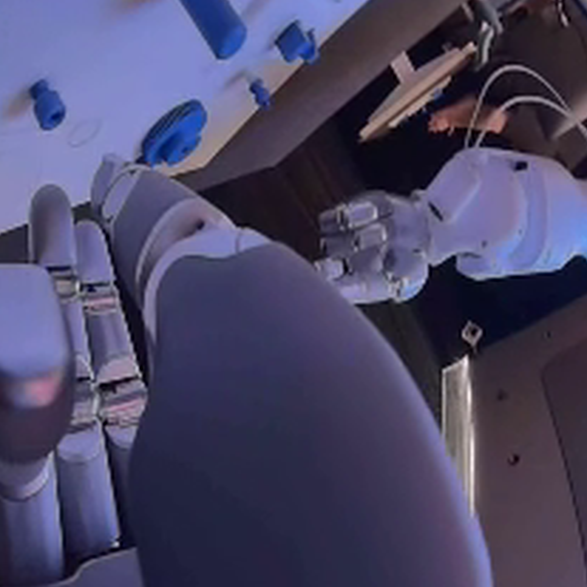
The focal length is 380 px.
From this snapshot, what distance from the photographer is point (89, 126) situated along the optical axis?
0.638 feet

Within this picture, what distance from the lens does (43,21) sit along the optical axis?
0.349 feet

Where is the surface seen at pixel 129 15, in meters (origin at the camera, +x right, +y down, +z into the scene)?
(-0.066, -0.100, 0.141)

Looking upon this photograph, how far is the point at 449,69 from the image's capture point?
156.8 centimetres

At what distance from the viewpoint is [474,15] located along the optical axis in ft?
4.338

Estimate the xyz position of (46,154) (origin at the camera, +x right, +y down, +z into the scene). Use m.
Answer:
(-0.137, -0.067, 0.182)

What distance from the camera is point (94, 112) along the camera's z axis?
187 mm

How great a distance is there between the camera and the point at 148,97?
8.81 inches

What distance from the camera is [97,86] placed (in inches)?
6.63

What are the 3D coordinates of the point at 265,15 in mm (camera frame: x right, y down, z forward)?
(-11, -148, 233)

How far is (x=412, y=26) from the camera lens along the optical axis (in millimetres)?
568

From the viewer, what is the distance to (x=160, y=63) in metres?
0.198

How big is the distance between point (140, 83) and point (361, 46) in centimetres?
38.4
